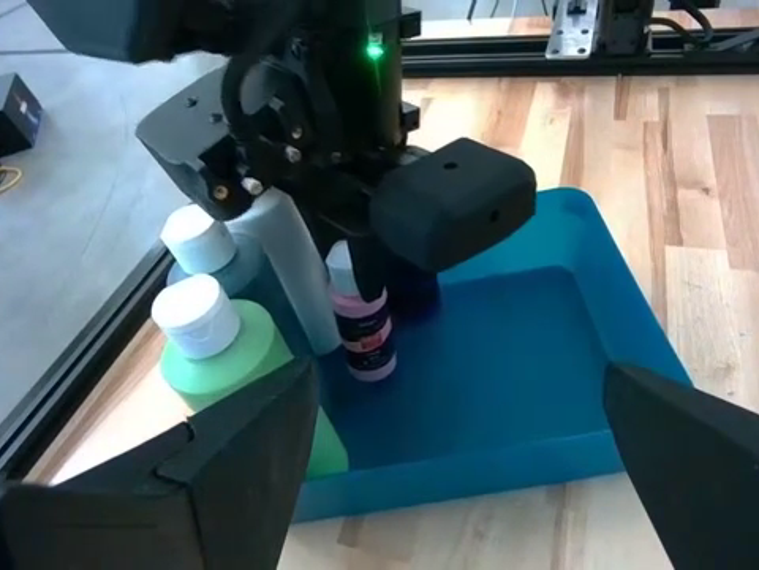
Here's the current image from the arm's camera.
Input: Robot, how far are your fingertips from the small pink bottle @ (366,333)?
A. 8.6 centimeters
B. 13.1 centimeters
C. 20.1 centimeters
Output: C
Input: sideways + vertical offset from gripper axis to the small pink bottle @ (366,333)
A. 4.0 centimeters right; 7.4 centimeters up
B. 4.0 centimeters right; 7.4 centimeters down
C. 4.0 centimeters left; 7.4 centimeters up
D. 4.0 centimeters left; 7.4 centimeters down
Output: D
